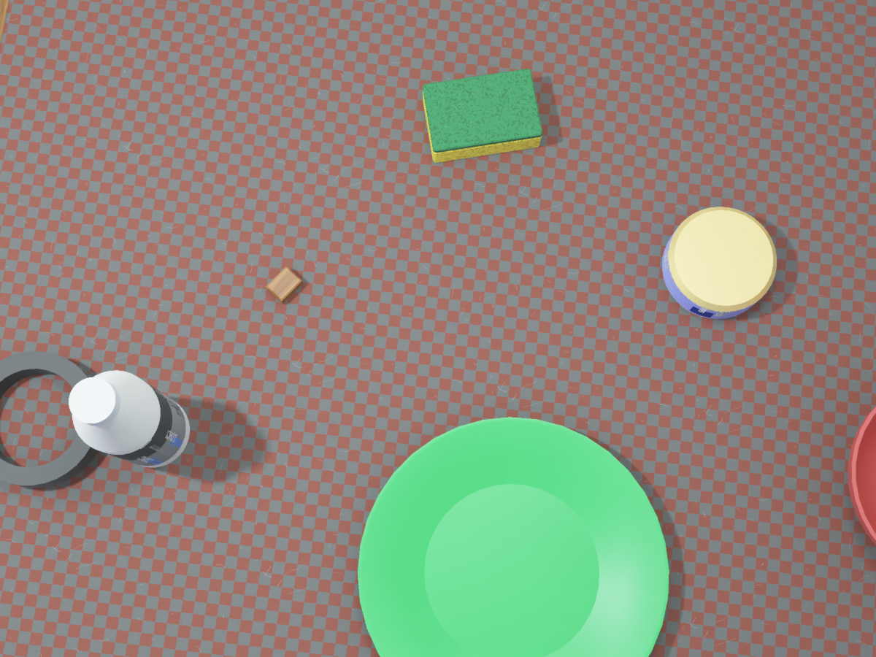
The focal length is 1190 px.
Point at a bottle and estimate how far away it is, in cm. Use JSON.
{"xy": [128, 419], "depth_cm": 79.6}
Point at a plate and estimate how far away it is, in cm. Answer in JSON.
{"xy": [512, 550], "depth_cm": 91.5}
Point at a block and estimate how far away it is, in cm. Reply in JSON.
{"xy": [285, 285], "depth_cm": 94.9}
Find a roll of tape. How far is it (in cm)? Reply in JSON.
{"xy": [77, 448], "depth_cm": 91.0}
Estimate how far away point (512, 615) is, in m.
0.905
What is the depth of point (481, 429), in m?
0.917
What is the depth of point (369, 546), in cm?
89.9
